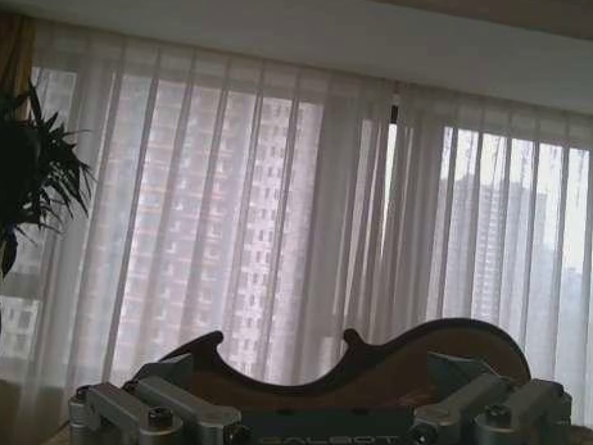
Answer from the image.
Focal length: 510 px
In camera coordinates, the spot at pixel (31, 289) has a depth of 2.48 metres.
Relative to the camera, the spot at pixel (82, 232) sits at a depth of 2.53 metres.
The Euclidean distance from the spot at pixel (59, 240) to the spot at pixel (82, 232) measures 0.12 metres.
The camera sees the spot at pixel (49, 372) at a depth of 2.43 metres.
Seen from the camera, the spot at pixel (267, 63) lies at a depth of 2.77 metres.
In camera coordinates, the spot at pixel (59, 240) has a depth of 2.52 metres.
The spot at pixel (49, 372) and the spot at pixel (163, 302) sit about 0.65 metres from each other.
